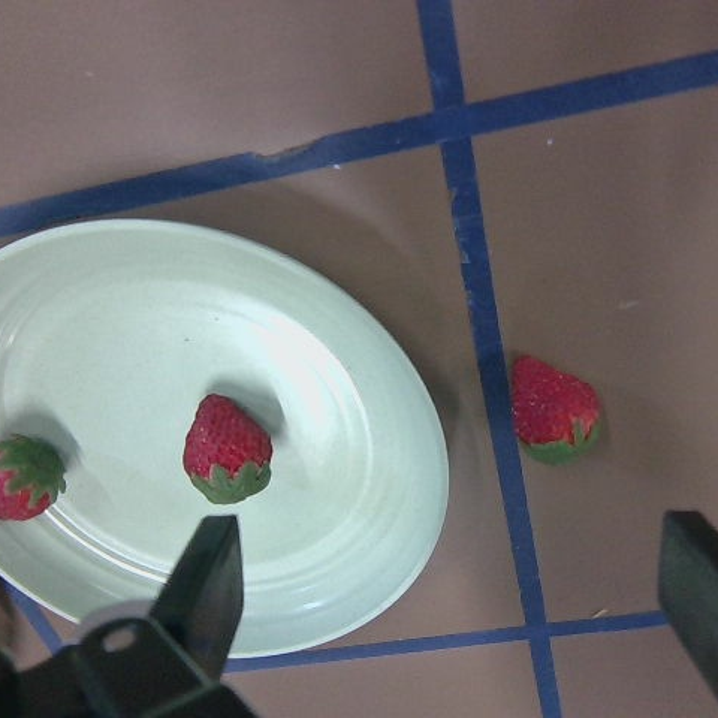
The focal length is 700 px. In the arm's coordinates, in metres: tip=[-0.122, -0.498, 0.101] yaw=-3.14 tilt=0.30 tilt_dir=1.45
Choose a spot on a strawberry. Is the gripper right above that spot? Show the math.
Strawberry: pixel (226, 459)
Spot straight below the gripper: (447, 326)
Offset right in the image ~ -0.076 m
Offset up in the image ~ -0.036 m
Image right, in the arm's axes = (cos(yaw), sin(yaw)) = (cos(-3.14), sin(-3.14)) = (-1.000, -0.002)
Image up, in the arm's axes = (-sin(yaw), cos(yaw)) = (0.002, -1.000)
Move = offset right * image right + offset up * image up = -0.076 * (-1.000, -0.002) + (-0.036) * (0.002, -1.000) = (0.076, 0.036) m
Goal = tip + move = (-0.122, -0.498) + (0.076, 0.036) = (-0.046, -0.462) m
Distance to move = sqrt(0.076**2 + 0.036**2) = 0.084 m
Lined up (within 0.02 m)? 0.084 >= 0.02, so no
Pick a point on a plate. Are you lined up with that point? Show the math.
Plate: pixel (86, 337)
Spot straight below the gripper: (447, 326)
Offset right in the image ~ -0.129 m
Offset up in the image ~ -0.002 m
Image right, in the arm's axes = (cos(yaw), sin(yaw)) = (cos(-3.14), sin(-3.14)) = (-1.000, -0.002)
Image up, in the arm's axes = (-sin(yaw), cos(yaw)) = (0.002, -1.000)
Move = offset right * image right + offset up * image up = -0.129 * (-1.000, -0.002) + (-0.002) * (0.002, -1.000) = (0.129, 0.002) m
Goal = tip + move = (-0.122, -0.498) + (0.129, 0.002) = (0.007, -0.496) m
Distance to move = sqrt(0.129**2 + 0.002**2) = 0.129 m
Lined up (within 0.02 m)? 0.129 >= 0.02, so no
